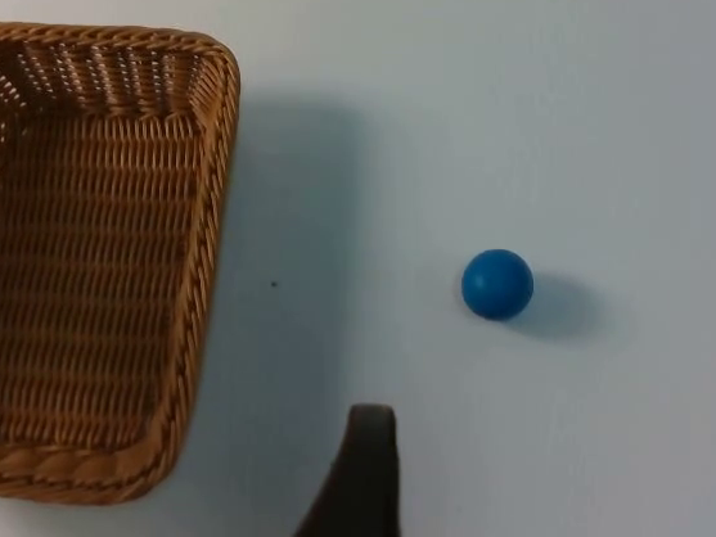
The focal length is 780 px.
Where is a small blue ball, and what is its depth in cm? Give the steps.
Pixel: (496, 283)
Endpoints: (462, 284), (532, 284)
Apparent span = 532 - 462 = 70 px
Real span ≈ 4.2 cm
Distance from the camera = focal length · real span / apparent span = 780 · 4.2 / 70 = 46.8 cm
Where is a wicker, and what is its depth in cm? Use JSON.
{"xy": [81, 139], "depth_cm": 56.1}
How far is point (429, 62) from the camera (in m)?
0.585
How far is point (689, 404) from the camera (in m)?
0.469
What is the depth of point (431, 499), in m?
0.455
